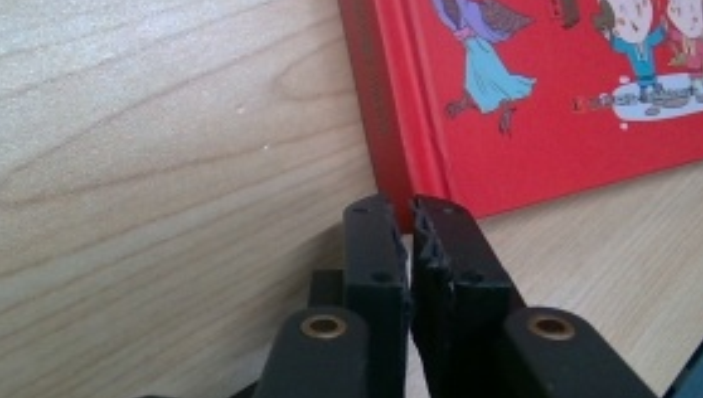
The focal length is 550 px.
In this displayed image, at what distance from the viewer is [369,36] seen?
0.361 ft

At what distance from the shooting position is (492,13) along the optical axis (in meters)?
0.13

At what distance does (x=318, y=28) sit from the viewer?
0.366ft

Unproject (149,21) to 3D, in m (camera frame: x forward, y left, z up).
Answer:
(0.092, 0.034, 0.029)

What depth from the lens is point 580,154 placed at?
137 millimetres

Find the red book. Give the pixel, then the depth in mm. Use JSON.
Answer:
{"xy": [555, 56], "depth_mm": 137}

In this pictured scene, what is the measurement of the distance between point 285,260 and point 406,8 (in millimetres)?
51

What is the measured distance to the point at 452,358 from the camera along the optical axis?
72 mm

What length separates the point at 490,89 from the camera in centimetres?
12.3

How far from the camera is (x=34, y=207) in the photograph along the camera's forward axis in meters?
0.08

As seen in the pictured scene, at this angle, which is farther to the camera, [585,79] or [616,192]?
[616,192]

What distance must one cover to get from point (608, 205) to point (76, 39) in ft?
0.47

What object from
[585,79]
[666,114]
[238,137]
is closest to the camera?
[238,137]

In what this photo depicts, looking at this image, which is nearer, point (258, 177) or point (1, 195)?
point (1, 195)

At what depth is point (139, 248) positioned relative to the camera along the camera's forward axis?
0.09 meters

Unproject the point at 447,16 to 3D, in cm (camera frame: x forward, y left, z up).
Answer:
(11.9, -2.0, 3.9)

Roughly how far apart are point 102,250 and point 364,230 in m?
0.04
